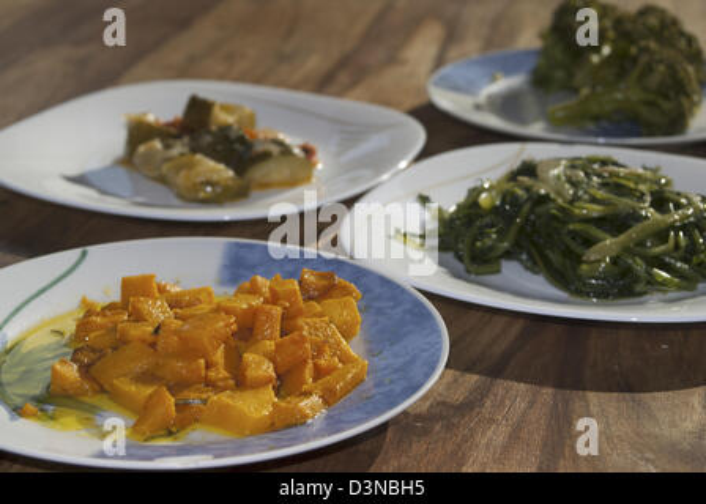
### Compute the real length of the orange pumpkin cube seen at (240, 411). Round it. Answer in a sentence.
In real life, the orange pumpkin cube seen at (240, 411) is about 4 cm long.

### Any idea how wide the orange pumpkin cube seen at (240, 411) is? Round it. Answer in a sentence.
The orange pumpkin cube seen at (240, 411) measures 2 cm across.

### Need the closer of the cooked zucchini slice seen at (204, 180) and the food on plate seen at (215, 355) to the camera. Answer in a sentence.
Of the cooked zucchini slice seen at (204, 180) and the food on plate seen at (215, 355), the shallower in depth is the food on plate.

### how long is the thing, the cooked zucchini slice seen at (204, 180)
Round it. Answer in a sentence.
At full length, the cooked zucchini slice seen at (204, 180) measures close to 6 cm.

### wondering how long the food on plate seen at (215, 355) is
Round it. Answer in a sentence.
The longest side of the food on plate seen at (215, 355) is approximately 15 cm.

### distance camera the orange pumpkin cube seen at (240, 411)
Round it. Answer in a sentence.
The range from the camera to the orange pumpkin cube seen at (240, 411) is 70 cm.

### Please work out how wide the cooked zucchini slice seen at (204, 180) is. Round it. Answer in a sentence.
A grasp on the cooked zucchini slice seen at (204, 180) requires a jaw opening of about 3 cm.

